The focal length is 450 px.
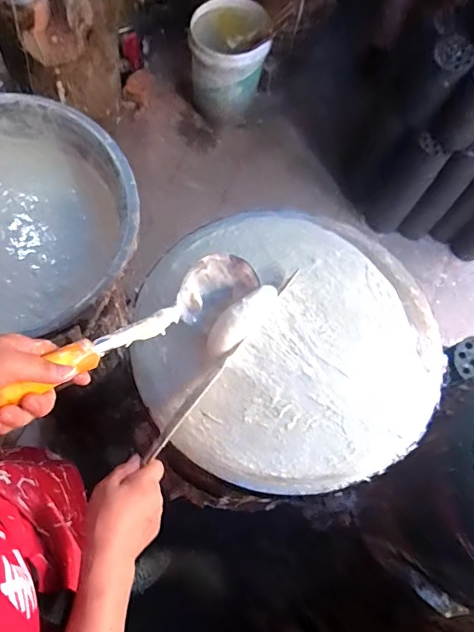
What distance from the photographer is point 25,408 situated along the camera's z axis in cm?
34.3

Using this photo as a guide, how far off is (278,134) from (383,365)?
1483 millimetres

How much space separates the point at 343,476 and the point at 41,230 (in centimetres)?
69.7

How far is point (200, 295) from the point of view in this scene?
0.553 m

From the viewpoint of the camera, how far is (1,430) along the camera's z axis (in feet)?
1.091

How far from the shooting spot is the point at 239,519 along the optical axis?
1.186m

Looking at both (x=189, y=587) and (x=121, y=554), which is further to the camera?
(x=189, y=587)

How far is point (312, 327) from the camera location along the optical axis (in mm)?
580

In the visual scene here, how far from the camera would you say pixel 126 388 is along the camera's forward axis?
1302mm

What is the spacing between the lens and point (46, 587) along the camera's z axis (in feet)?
1.161

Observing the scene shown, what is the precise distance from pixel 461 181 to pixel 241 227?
44.90 inches

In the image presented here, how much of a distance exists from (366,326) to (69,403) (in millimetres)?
937

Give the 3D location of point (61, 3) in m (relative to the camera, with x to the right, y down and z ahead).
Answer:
(-0.521, -0.868, 1.444)

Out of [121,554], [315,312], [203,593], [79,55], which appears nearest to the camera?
[121,554]

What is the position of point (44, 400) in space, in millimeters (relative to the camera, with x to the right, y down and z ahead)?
(-164, 72, 359)

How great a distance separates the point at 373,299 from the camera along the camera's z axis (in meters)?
0.614

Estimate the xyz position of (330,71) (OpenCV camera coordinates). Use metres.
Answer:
(0.320, -0.875, 2.019)

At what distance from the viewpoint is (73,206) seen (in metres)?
0.897

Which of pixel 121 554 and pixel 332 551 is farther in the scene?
pixel 332 551

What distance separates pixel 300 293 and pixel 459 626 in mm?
702

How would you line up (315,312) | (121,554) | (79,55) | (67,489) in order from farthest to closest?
(79,55) → (67,489) → (315,312) → (121,554)

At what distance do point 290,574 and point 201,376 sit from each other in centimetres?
86.5

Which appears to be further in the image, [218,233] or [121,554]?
[218,233]
